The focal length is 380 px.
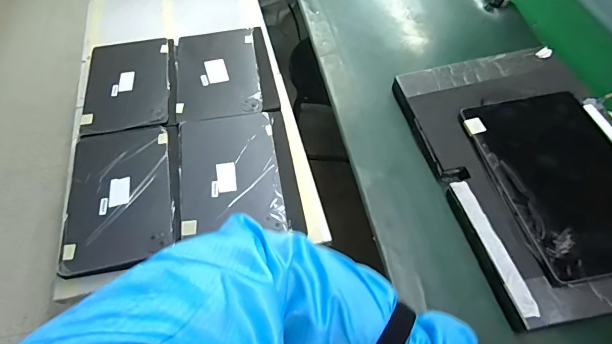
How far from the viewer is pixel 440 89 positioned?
0.598 m

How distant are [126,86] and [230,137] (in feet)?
0.851

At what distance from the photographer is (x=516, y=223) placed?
47.9cm

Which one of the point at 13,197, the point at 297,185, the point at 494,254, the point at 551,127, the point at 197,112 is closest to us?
the point at 494,254

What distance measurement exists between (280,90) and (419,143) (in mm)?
342

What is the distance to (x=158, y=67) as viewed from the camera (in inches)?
30.84

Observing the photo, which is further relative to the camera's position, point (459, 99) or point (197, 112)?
point (197, 112)

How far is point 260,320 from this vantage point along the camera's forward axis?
31.6cm

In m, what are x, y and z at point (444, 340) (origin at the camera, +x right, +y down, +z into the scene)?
(0.121, 0.149, 0.353)

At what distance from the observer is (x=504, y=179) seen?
50.9cm

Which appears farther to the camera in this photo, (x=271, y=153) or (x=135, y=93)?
(x=135, y=93)

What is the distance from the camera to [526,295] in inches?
17.41

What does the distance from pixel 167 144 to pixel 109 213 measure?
0.159m

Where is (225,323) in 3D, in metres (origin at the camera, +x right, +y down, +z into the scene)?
(-0.060, 0.113, 0.285)

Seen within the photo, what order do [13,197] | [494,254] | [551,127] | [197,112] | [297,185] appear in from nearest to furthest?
[494,254], [551,127], [297,185], [197,112], [13,197]

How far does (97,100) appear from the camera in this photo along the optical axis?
73.1 cm

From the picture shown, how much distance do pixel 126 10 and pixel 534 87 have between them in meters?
0.896

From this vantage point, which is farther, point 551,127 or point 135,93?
point 135,93

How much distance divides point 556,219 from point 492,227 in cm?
7.1

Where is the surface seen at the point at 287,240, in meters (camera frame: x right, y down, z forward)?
(-0.020, 0.069, 0.386)

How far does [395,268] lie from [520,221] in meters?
0.158

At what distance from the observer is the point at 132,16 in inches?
35.98

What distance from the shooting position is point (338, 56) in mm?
690
